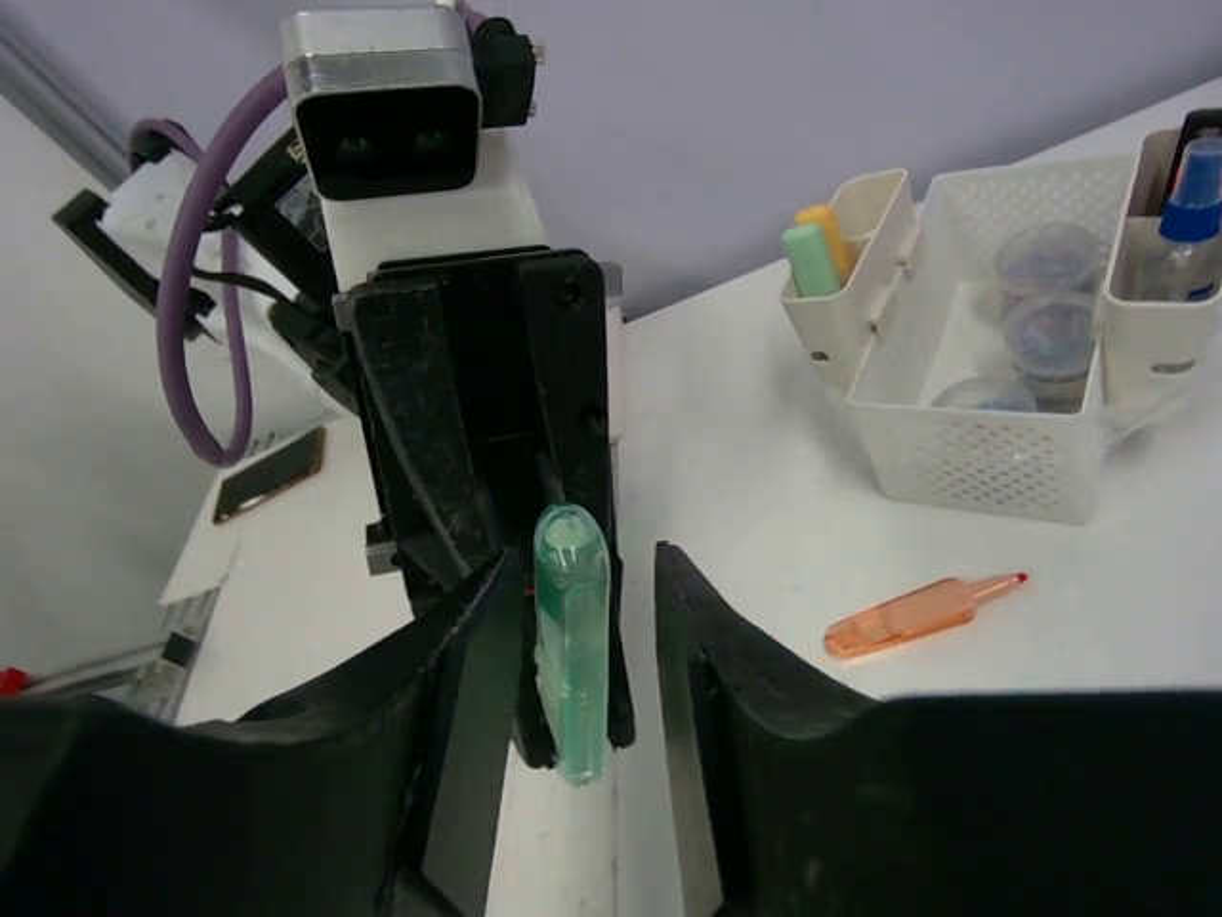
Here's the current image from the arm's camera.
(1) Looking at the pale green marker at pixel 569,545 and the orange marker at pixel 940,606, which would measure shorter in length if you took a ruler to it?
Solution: pale green marker
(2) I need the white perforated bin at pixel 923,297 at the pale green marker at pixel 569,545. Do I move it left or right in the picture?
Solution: left
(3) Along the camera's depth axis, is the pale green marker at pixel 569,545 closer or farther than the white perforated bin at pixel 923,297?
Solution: closer
